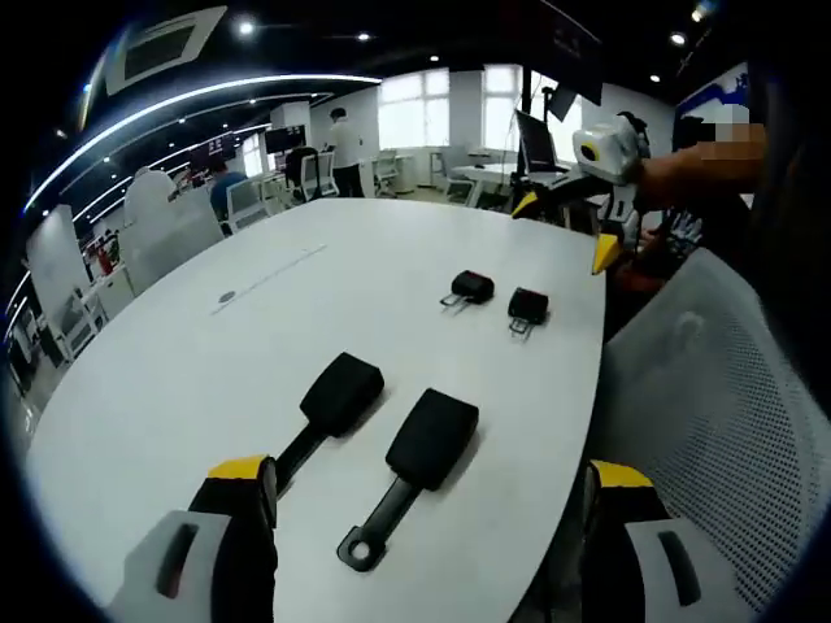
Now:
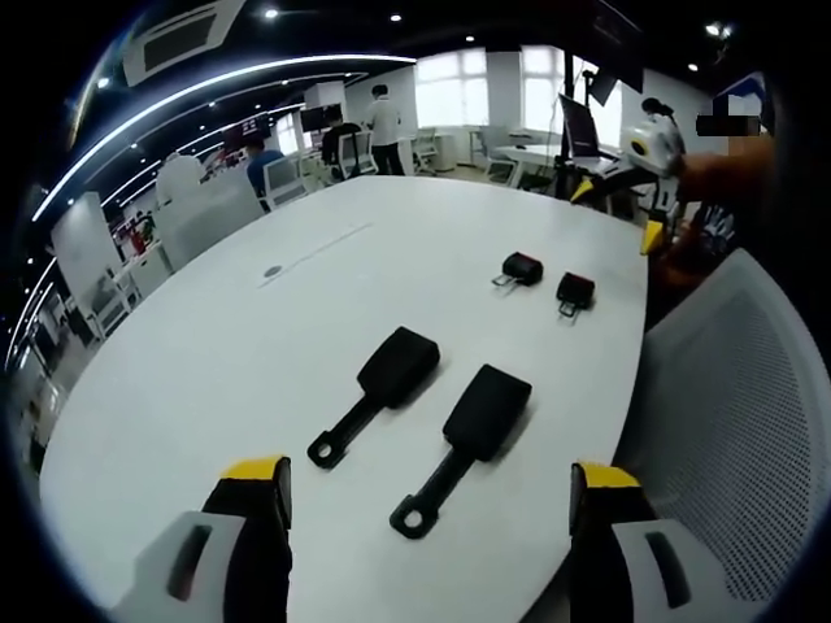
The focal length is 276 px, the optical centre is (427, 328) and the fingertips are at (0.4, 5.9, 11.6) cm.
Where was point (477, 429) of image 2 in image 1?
[422, 457]
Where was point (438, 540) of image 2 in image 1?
[388, 572]
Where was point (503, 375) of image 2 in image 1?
[446, 399]
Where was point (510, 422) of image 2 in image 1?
[459, 448]
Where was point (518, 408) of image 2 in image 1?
[466, 432]
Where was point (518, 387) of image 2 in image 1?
[464, 410]
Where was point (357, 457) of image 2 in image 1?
[303, 488]
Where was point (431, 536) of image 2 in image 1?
[380, 569]
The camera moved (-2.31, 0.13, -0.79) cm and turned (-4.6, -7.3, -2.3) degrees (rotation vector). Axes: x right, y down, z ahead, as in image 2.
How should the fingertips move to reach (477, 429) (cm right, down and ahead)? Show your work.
Match in image 1: (422, 457)
Lens distortion: too large to triangulate
Depth by eye ≈ 20.2 cm
Right of the camera ≈ 3.9 cm
Down from the camera ≈ 7.8 cm
From the fingertips = (right, down, depth) − fingertips = (3.9, 7.8, 20.2) − (0.4, 5.9, 11.6) = (3.5, 1.9, 8.6) cm
Between the fingers? no
